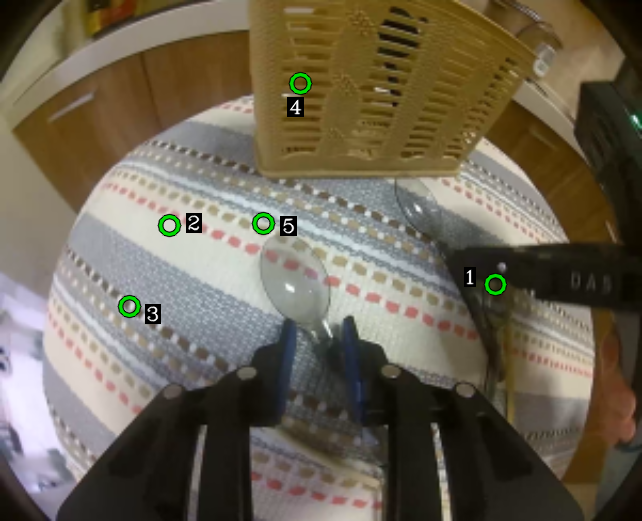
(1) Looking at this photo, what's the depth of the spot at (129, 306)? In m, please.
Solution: 0.120 m
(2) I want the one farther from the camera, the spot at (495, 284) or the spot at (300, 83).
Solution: the spot at (495, 284)
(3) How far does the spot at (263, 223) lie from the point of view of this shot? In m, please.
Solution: 0.152 m
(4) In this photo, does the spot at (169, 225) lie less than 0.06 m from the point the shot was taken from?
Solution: no
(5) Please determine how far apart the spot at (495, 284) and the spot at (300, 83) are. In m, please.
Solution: 0.187 m
